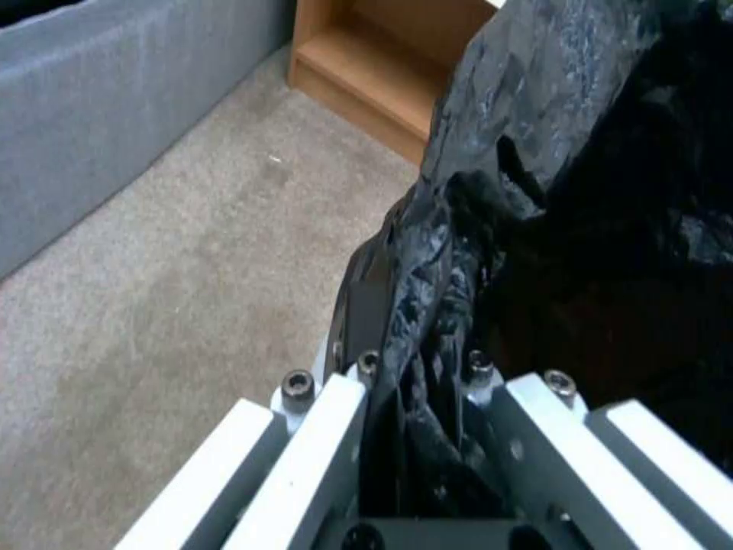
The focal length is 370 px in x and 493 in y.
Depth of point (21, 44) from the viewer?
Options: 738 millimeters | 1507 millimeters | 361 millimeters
361 millimeters
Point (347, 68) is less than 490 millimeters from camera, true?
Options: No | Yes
No
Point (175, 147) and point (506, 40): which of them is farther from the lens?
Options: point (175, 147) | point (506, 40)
point (175, 147)
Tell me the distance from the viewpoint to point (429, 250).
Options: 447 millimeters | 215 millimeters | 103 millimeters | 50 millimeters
103 millimeters
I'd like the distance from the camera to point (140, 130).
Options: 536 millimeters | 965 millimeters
536 millimeters
